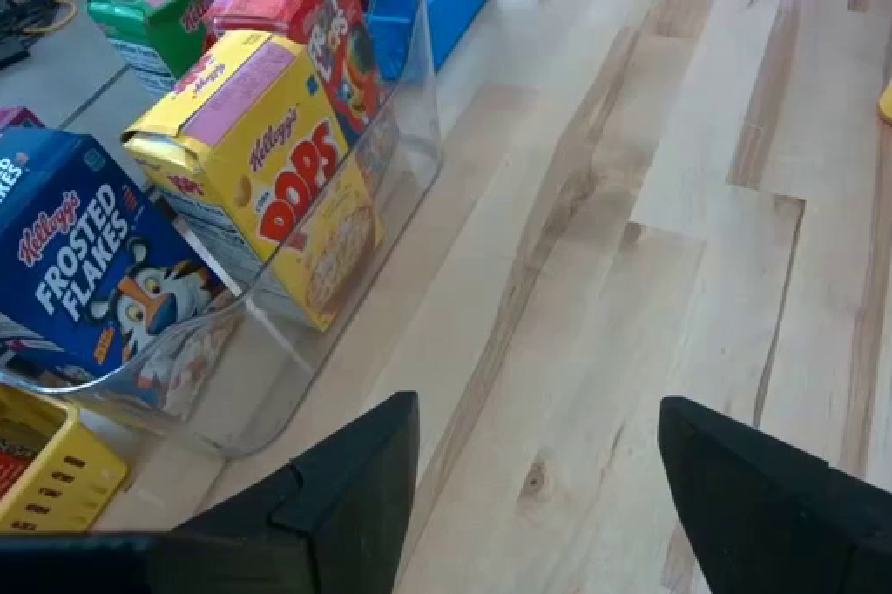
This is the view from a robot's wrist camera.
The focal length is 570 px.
Prompt: What is the forward (approach-axis) distance from the jaw tips to the yellow box at pixel 237,147? Use cm. Digits only.
Response: 12.3

Prompt: If we only count the gripper's forward direction, how far is the yellow bin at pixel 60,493 from the fingertips? Use cm. Digits only.
Response: 10.1

Prompt: In the wrist cam, what up/down offset separates the end effector's pointing axis from the yellow bin? Use cm.
Response: down by 9.6

Prompt: I'm trying to aim at the yellow box at pixel 237,147 — tell me the sideways and up/down shift. Use cm.
Response: left by 10.5 / up by 4.4

Prompt: In the wrist camera image, what side-to-side and up-down translation aligns the tool tip with the blue box at pixel 63,269? Use cm.
Response: left by 17.2 / up by 0.1

Prompt: Relative to my fingertips, how far to the side is the yellow bin? Use cm.
Response: left by 19.3

